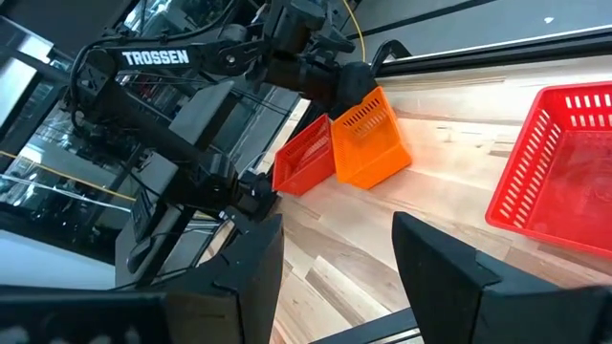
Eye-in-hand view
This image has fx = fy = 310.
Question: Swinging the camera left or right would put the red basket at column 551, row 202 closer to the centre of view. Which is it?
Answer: Right.

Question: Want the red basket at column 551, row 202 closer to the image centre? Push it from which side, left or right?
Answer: Right.

